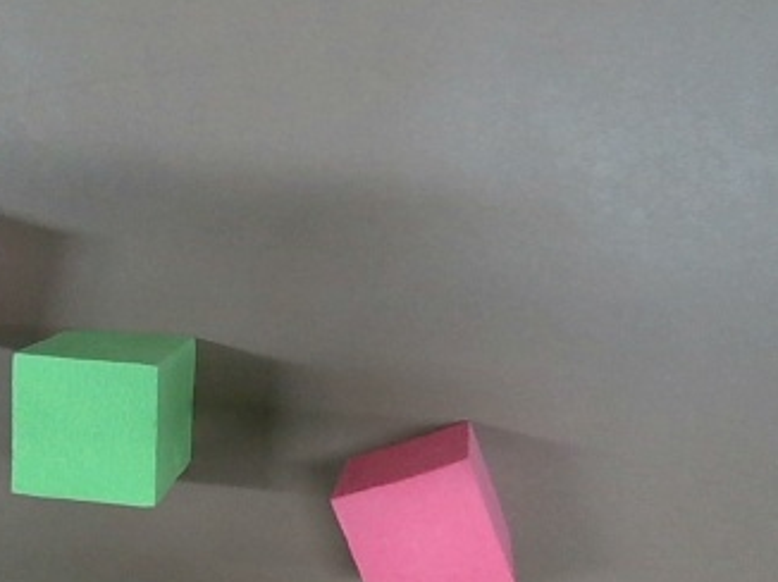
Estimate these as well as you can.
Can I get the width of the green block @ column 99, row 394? Just about 7.4 centimeters.
